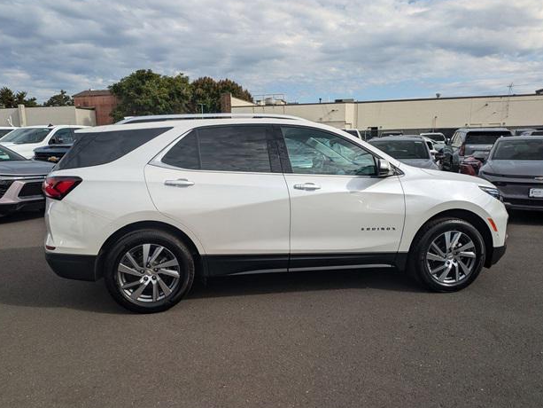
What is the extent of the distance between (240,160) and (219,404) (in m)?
2.19

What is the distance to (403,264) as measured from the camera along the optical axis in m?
4.17

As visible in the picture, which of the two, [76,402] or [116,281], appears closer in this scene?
[76,402]

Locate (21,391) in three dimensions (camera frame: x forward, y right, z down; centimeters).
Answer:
(266, -167, 125)

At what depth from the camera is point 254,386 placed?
2687mm

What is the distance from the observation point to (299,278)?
4.66 meters

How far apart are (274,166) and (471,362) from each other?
7.68 ft

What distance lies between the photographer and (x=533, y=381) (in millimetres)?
2698

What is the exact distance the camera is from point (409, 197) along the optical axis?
403 cm

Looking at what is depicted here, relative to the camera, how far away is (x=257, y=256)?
12.7 feet

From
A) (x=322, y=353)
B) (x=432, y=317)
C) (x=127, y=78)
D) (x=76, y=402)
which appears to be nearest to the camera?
(x=76, y=402)

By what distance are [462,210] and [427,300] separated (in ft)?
3.32

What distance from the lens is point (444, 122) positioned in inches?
1923

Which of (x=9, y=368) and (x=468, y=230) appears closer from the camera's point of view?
(x=9, y=368)

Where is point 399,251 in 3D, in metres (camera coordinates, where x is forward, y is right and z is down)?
(4.12, 1.33, 0.49)

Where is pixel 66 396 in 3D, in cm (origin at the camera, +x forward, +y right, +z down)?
(262, -135, 126)

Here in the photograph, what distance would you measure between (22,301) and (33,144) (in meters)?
11.2

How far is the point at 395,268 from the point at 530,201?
4.19 meters

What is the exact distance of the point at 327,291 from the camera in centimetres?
425

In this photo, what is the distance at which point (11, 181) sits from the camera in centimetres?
765

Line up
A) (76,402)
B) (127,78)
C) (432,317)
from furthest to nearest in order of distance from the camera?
(127,78)
(432,317)
(76,402)

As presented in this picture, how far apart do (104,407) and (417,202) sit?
3238mm

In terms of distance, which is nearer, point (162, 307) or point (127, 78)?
point (162, 307)
